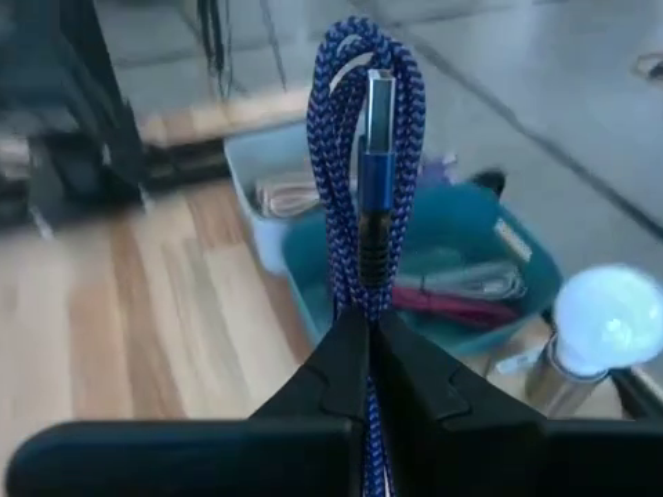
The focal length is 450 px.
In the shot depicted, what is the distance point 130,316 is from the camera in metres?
0.401

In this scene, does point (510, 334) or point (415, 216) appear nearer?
point (510, 334)

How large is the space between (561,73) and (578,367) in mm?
2885

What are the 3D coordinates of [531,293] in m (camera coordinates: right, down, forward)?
(0.167, 0.038, 0.377)

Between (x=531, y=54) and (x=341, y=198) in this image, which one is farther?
(x=531, y=54)

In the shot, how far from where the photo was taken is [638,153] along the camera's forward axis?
7.059 ft

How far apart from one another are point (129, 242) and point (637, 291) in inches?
17.12

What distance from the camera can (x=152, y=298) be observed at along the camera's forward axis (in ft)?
1.361

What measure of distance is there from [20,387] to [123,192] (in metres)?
0.220

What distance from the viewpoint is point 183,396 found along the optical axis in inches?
13.94

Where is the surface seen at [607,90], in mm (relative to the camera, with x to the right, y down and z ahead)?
(1561, -896, 2552)

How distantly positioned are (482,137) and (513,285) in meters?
1.976

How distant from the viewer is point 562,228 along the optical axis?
1.782 meters

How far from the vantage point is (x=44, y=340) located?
1.250 ft

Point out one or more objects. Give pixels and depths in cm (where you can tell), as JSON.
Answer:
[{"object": "dark blue braided USB cable", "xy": [365, 164]}, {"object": "USB plug", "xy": [377, 124], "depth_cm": 9.3}]

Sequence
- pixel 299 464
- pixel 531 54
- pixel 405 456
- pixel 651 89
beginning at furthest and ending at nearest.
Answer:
pixel 531 54
pixel 651 89
pixel 405 456
pixel 299 464

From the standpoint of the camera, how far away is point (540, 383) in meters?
0.330

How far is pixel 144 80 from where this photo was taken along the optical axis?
6.764 feet
